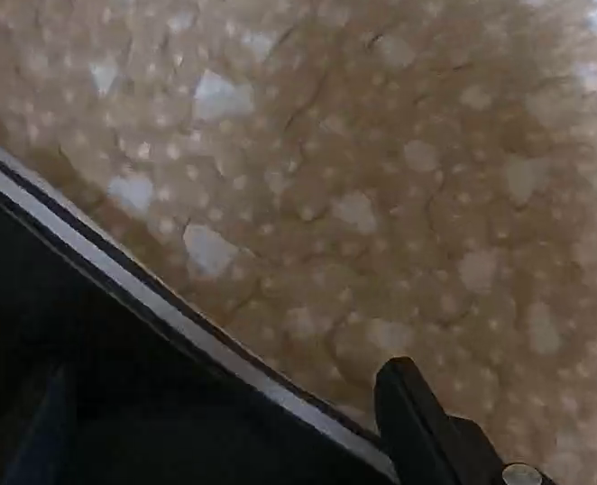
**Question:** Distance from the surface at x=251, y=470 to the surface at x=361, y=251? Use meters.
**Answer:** Approx. 0.060 m.

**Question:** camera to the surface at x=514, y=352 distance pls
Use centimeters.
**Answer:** Approx. 13.6 cm.

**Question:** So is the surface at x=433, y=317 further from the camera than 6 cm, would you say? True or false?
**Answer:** True.

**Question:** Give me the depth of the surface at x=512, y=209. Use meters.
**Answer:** Approx. 0.153 m.

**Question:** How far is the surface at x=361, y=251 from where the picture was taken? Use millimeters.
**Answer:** Approx. 141 mm.

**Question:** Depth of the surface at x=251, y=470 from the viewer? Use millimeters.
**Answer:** Approx. 114 mm.

